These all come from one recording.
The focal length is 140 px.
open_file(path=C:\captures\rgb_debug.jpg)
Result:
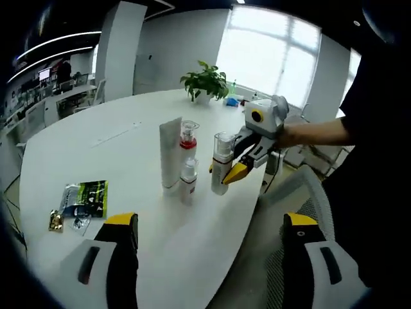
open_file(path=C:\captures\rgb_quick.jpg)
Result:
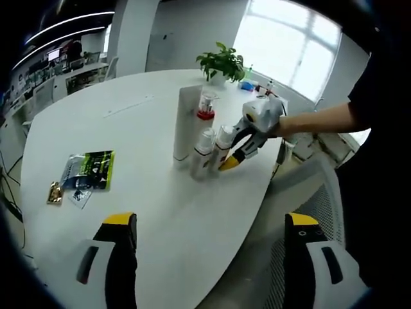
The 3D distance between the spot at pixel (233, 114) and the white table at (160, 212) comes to 53.8 cm.
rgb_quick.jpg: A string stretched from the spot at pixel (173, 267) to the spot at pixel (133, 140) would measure 33.2 cm.
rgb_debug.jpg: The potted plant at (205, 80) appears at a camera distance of 91.0 cm.
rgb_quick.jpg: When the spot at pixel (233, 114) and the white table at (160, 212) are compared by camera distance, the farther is the spot at pixel (233, 114).
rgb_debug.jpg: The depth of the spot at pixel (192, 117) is 77.8 cm.
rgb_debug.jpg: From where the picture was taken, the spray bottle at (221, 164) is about 22.4 cm away.
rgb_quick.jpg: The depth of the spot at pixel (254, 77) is 209.3 cm.
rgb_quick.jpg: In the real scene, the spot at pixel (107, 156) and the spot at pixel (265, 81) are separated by 253.5 cm, point to point.
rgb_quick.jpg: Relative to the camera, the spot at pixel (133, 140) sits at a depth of 34.6 cm.
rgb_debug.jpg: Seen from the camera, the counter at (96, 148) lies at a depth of 38.4 cm.
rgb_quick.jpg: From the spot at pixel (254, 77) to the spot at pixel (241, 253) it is 258.6 cm.
